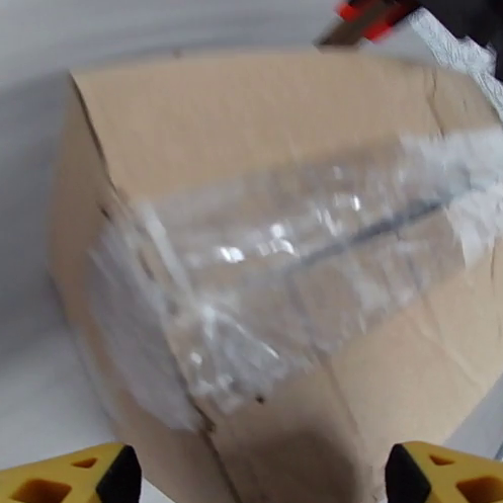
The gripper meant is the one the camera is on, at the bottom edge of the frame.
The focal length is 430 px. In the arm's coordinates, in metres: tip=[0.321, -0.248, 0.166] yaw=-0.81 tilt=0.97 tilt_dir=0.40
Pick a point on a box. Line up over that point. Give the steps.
Box: pixel (278, 466)
Going straight down, the gripper lands at: (264, 470)
Error right in the image ~ 0.001 m
Error up in the image ~ 0.001 m
Image right, in the arm's axes = (cos(yaw), sin(yaw)) = (cos(-0.81), sin(-0.81)) = (0.689, -0.724)
Image up, in the arm's axes = (-sin(yaw), cos(yaw)) = (0.724, 0.689)
Move = error right * image right + error up * image up = 0.001 * (0.689, -0.724) + 0.001 * (0.724, 0.689) = (0.001, 0.000) m
New position = tip + move = (0.321, -0.248) + (0.001, 0.000) = (0.322, -0.248) m
Distance to move = sqrt(0.001**2 + 0.000**2) = 0.001 m
Lined up before the move (within 0.02 m)? 0.001 < 0.02, so yes
